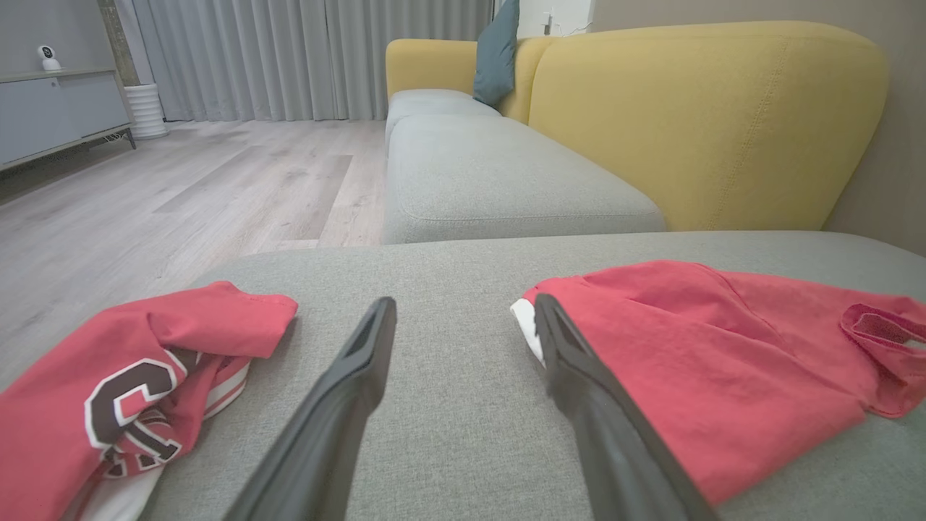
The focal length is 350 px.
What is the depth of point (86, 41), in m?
2.18
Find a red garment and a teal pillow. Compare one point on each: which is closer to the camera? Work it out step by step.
Red garment: at (165, 348), depth ~ 19.9 cm
Teal pillow: at (493, 84), depth ~ 177.0 cm
Compare the depths: 19.9 < 177.0
Closer to the camera: red garment
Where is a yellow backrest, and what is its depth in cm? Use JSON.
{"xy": [725, 111], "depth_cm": 61.3}
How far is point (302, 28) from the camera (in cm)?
300.4
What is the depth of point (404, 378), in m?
0.26
